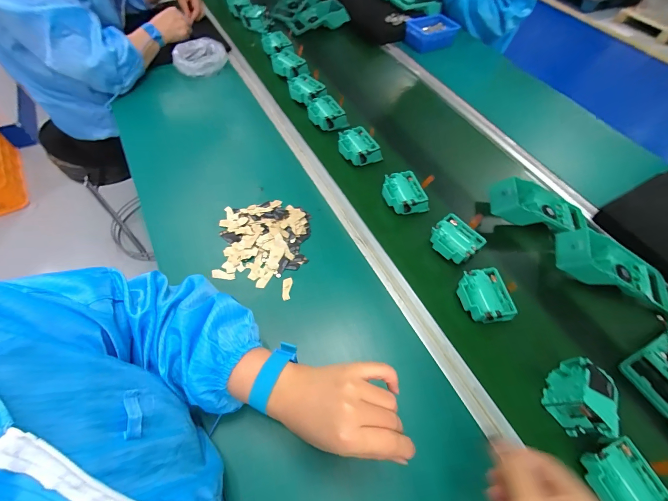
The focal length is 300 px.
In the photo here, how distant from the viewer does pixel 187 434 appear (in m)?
0.297

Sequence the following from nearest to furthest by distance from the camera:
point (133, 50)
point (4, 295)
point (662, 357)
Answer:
point (4, 295) → point (662, 357) → point (133, 50)

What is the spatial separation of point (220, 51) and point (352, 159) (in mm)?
473

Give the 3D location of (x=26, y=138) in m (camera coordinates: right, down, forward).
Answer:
(-1.591, -0.583, 1.550)

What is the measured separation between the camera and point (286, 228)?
0.505 metres

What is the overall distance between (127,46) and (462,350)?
898 millimetres

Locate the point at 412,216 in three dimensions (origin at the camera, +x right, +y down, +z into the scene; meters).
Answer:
(0.146, -0.064, 0.560)

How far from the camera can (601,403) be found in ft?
1.106

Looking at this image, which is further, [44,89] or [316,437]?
[44,89]

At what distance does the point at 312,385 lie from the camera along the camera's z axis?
0.293m

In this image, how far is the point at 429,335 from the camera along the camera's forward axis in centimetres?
43.5

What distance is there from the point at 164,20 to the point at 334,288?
2.636 ft

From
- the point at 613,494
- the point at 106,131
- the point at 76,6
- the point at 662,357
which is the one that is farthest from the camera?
the point at 106,131

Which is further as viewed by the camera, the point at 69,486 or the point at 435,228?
the point at 435,228

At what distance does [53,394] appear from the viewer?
21.7 cm

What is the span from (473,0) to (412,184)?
34.92 inches

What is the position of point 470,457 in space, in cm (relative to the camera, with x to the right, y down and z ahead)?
(16.5, 25.0, 36.2)

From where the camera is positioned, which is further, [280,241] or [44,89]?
[44,89]

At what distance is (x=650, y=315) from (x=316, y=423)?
0.564 meters

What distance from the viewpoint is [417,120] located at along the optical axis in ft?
2.621

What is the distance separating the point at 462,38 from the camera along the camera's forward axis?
39.80 inches

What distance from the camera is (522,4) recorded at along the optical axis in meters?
0.970

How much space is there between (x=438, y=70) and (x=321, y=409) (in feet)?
4.070
